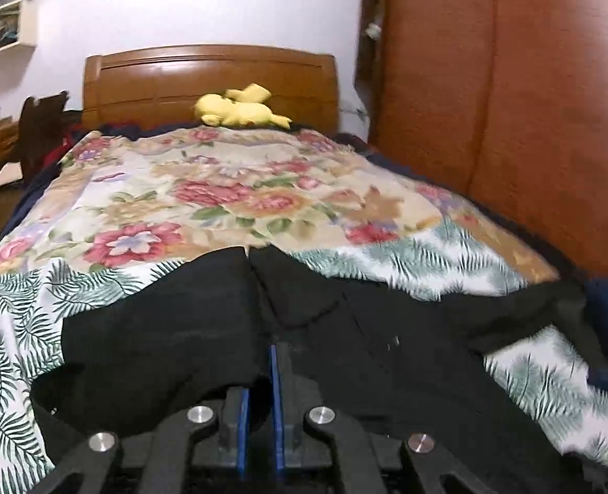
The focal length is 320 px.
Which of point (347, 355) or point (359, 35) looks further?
point (359, 35)

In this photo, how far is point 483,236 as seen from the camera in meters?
0.70

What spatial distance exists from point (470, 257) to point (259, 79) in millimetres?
1497

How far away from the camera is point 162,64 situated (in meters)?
1.41

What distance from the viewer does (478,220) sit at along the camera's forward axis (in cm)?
76.4

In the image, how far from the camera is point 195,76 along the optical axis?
1.49 metres

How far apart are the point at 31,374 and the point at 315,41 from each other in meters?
2.09

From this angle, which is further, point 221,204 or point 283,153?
point 283,153

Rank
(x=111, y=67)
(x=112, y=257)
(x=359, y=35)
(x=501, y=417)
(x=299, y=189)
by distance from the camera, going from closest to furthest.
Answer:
(x=501, y=417) < (x=112, y=257) < (x=299, y=189) < (x=111, y=67) < (x=359, y=35)

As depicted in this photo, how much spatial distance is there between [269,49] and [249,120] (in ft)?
1.79

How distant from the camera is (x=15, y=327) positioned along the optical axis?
316mm

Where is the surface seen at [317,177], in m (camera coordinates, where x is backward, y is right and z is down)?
(-1.085, 0.049, -0.241)

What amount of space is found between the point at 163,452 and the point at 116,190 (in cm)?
99.0

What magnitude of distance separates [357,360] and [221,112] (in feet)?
4.59

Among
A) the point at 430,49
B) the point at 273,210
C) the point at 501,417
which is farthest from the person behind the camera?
the point at 430,49

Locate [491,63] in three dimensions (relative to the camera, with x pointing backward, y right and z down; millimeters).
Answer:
(-866, 698, -668)

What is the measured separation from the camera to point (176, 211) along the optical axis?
744mm

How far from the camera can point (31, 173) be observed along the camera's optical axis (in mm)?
833

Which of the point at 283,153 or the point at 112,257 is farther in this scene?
the point at 283,153

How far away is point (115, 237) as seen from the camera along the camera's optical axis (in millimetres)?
605

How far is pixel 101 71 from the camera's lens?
129.4cm

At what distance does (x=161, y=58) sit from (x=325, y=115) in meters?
1.03

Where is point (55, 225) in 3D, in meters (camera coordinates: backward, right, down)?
(-0.627, -0.621, -0.066)
